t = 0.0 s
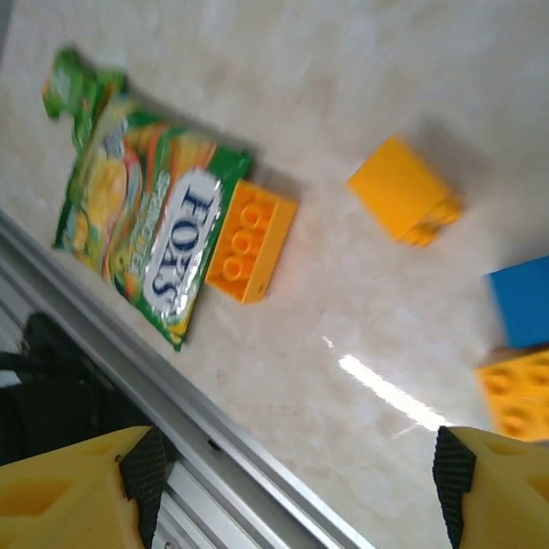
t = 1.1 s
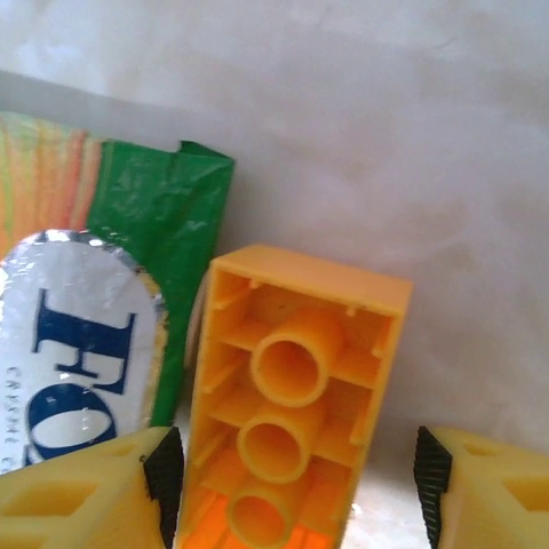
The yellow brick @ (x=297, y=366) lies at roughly 0.081m from the camera.
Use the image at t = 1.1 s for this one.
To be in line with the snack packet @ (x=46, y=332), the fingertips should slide 0.050m left.
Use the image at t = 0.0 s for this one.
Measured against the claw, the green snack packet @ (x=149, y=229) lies left.
